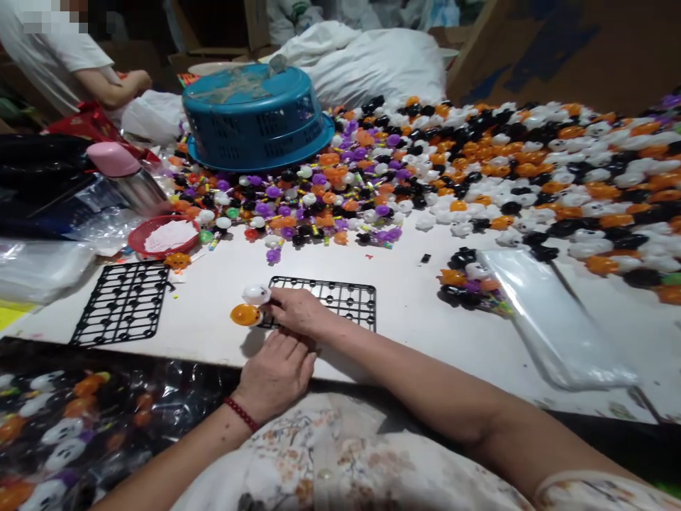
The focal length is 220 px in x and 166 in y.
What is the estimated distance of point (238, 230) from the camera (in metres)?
0.507

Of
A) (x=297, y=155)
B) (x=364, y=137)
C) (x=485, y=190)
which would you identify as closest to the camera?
(x=297, y=155)

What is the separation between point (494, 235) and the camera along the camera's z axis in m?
0.605

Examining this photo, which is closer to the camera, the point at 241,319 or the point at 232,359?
the point at 241,319

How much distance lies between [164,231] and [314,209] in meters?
0.345

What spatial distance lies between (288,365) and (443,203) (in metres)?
0.593

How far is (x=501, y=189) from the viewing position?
2.274 ft

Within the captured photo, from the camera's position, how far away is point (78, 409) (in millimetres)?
294

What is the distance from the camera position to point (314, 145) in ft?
1.756

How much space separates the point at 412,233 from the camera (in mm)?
573

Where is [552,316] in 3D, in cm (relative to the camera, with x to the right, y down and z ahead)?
(34.9, 13.7, 45.0)

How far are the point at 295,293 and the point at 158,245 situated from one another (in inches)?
13.84

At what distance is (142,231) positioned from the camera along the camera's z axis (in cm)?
42.1

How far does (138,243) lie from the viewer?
1.364 ft

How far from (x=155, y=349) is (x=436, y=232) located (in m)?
0.643

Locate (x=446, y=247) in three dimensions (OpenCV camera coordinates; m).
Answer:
(0.225, -0.022, 0.548)

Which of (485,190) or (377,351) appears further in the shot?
(485,190)

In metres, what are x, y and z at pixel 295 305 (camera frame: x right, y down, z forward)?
(-0.067, 0.096, 0.316)

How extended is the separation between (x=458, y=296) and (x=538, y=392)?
0.628ft

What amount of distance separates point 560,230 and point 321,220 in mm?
546

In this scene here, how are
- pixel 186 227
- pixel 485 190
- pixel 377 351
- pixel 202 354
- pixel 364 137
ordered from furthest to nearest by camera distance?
pixel 485 190 → pixel 364 137 → pixel 186 227 → pixel 202 354 → pixel 377 351

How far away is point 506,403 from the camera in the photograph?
0.822 feet

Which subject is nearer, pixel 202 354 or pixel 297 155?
pixel 202 354
